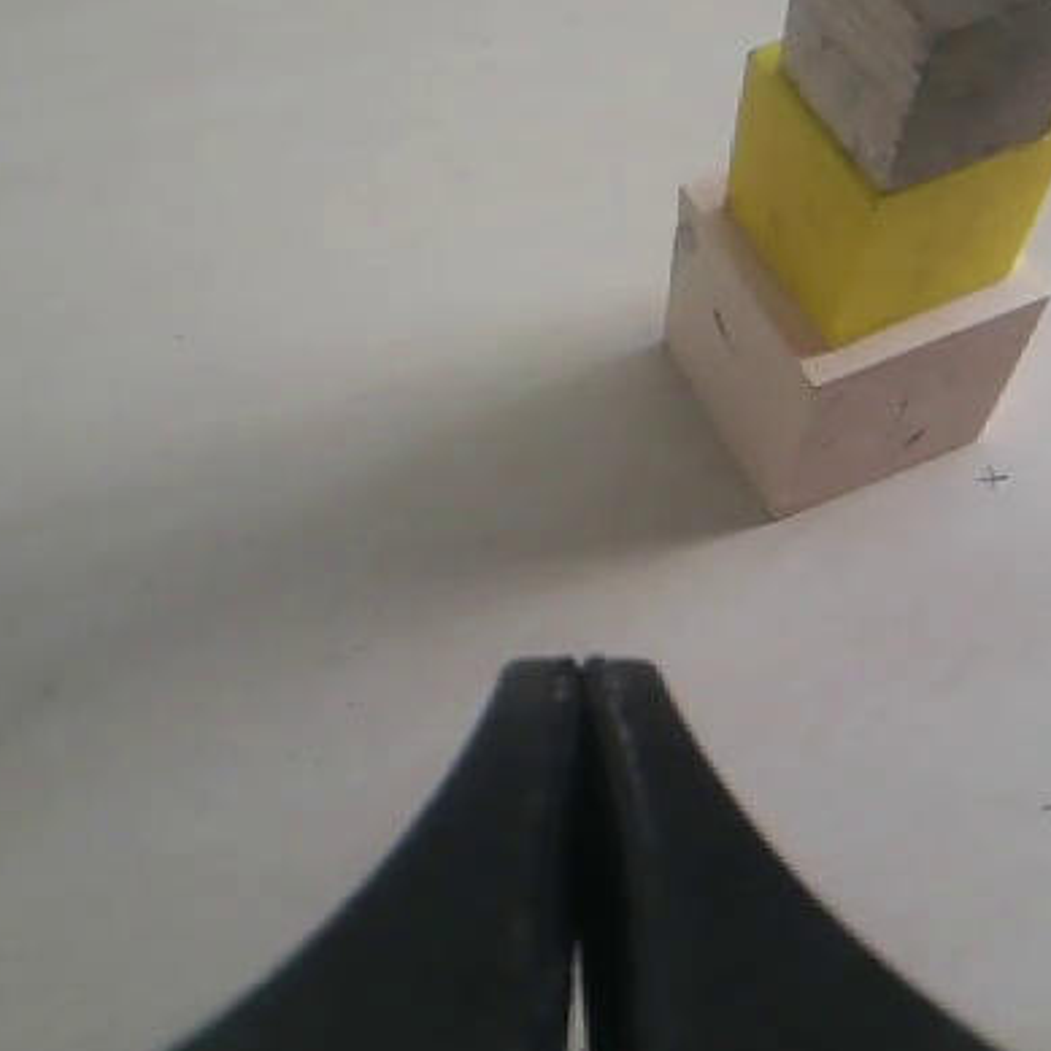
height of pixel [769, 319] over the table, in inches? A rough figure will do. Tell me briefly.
Its height is 3 inches.
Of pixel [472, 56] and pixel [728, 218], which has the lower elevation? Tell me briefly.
It's pixel [472, 56].
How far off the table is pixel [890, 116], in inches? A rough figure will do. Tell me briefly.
Its height is 6 inches.
